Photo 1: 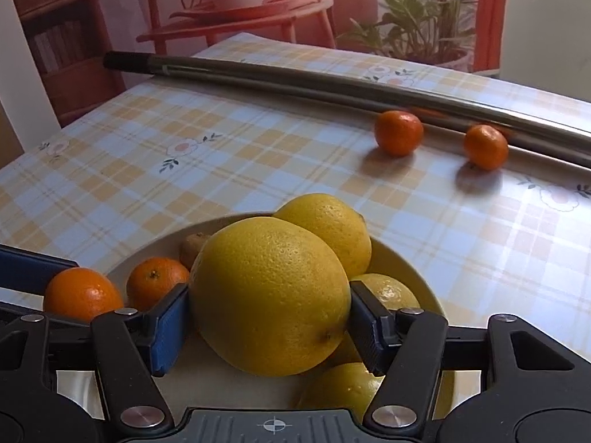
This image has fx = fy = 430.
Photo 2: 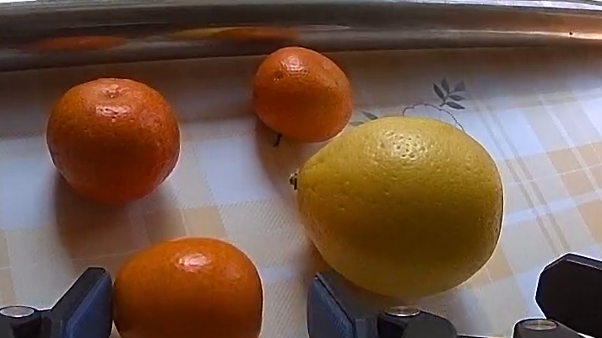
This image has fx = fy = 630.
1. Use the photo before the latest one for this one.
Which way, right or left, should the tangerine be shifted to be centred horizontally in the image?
Left.
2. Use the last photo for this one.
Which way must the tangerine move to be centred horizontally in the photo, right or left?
Right.
